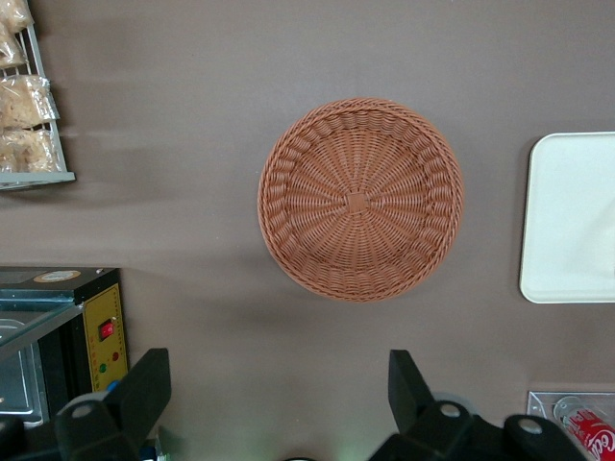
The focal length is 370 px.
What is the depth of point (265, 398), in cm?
65.7
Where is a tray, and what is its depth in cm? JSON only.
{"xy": [569, 239], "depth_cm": 58.1}
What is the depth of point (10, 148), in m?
0.55
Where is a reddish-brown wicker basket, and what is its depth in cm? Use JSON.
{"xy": [361, 187], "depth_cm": 56.8}
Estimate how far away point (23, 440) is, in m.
0.10
